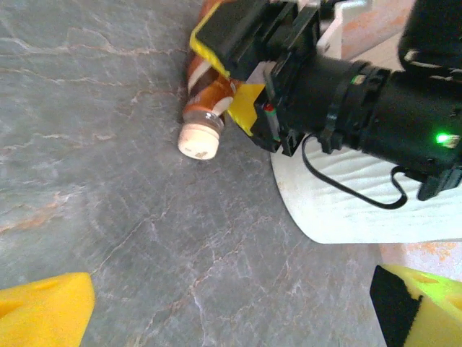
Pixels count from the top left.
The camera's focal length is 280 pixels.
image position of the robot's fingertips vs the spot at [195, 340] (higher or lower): higher
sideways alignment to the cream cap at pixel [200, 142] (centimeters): left 2.5
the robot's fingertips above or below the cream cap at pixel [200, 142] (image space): below
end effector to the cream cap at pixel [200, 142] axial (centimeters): 14.7
